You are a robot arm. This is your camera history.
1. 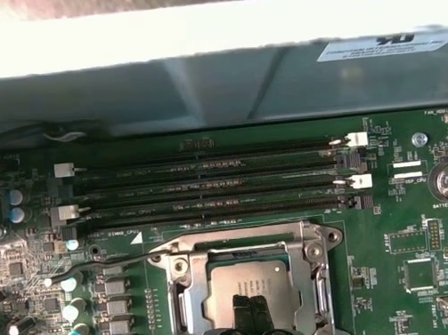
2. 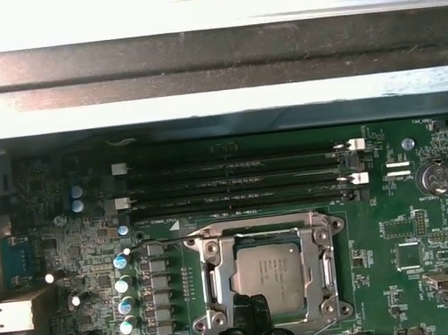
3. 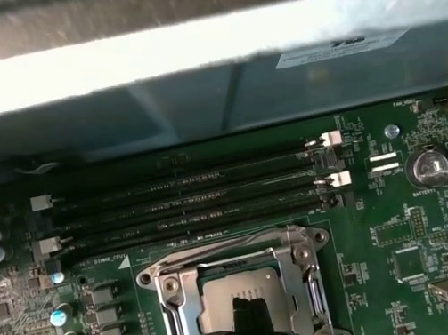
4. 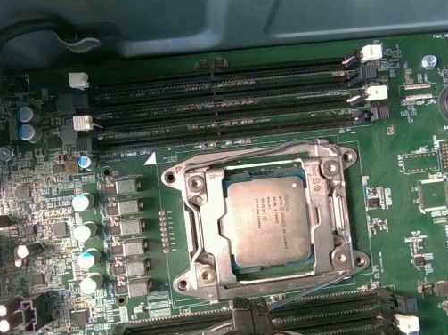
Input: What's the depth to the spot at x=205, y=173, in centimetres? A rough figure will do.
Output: 18
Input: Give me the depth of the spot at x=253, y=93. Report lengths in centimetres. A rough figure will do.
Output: 18
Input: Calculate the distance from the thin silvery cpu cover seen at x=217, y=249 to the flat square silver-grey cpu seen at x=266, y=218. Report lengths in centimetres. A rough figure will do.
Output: 3
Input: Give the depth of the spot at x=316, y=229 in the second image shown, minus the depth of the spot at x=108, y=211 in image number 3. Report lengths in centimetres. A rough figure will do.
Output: 4
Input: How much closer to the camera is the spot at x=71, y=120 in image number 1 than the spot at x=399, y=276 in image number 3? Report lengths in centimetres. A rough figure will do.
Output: 4
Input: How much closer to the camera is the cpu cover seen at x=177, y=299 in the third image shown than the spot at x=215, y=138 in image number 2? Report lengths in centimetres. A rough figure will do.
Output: 4
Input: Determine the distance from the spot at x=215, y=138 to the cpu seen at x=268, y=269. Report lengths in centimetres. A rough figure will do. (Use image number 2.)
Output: 9
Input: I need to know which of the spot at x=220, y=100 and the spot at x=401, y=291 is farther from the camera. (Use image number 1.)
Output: spot at x=401, y=291
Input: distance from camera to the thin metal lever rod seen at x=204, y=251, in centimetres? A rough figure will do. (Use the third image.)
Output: 18
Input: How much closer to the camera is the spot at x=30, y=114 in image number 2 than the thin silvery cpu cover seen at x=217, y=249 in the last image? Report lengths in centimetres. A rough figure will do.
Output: 10
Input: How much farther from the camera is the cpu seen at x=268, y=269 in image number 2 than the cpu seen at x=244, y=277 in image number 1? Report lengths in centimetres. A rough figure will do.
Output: 4
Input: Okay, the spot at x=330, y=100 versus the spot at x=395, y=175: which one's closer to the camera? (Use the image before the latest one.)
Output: spot at x=330, y=100
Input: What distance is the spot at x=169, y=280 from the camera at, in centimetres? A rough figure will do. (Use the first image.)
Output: 18
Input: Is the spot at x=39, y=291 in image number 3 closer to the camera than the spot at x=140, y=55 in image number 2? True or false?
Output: false
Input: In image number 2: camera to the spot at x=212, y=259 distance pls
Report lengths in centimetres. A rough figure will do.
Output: 22
